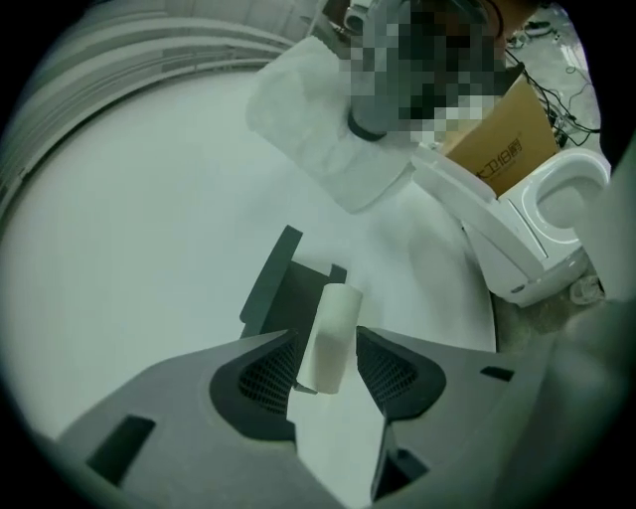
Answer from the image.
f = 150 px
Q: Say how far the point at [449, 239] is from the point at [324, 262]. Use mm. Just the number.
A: 521
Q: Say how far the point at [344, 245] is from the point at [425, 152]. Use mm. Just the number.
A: 423
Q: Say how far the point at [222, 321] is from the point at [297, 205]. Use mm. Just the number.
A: 249
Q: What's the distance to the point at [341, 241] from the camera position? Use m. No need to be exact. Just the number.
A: 0.31
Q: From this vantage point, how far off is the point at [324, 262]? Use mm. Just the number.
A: 270
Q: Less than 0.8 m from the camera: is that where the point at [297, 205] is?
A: Yep
